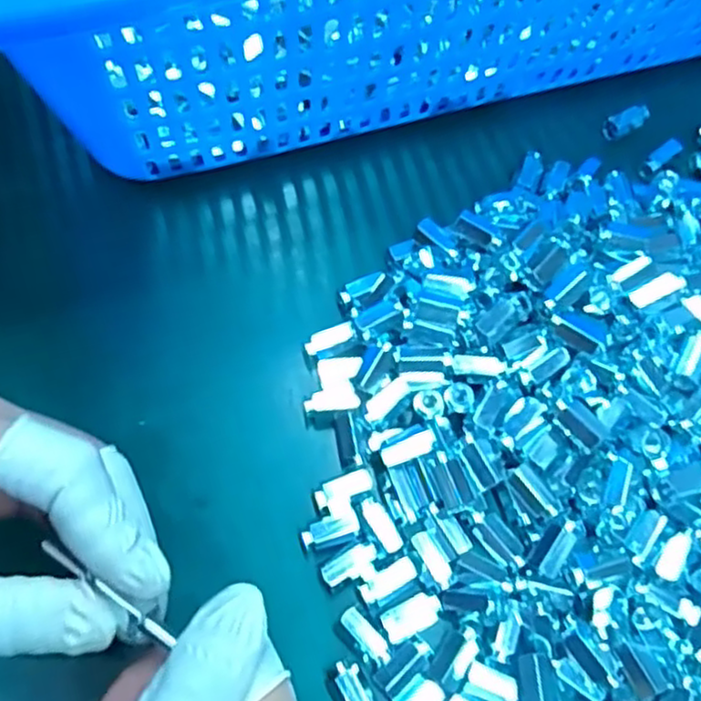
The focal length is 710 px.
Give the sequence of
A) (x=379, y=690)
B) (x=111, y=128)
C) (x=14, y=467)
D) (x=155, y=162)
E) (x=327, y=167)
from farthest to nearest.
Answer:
(x=327, y=167) → (x=155, y=162) → (x=111, y=128) → (x=379, y=690) → (x=14, y=467)

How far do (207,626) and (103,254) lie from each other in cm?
19.3

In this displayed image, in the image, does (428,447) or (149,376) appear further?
(149,376)

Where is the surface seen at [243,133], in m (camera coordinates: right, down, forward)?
(-0.045, -0.092, 0.305)

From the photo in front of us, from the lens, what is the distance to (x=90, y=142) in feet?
0.956

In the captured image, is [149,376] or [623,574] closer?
[623,574]

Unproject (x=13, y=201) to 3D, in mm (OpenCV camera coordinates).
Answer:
(-155, -68, 333)

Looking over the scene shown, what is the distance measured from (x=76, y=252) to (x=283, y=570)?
17.2 cm

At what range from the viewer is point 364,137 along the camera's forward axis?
33.8 centimetres

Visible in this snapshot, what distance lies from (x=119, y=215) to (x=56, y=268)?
0.120ft

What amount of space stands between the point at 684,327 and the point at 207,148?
21.0cm

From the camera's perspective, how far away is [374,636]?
241mm

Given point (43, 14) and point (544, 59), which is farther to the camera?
point (544, 59)

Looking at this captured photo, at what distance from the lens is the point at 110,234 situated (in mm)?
326

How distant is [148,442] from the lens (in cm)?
28.1

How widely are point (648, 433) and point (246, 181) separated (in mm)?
209

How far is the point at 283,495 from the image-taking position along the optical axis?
0.889 ft

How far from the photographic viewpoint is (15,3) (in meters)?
0.195

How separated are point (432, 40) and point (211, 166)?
111 millimetres

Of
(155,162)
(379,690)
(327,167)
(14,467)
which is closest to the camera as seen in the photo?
(14,467)

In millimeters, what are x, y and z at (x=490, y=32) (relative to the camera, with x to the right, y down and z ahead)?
(57, -129, 289)

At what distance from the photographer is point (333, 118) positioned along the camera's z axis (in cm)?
31.6

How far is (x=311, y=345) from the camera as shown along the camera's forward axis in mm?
290
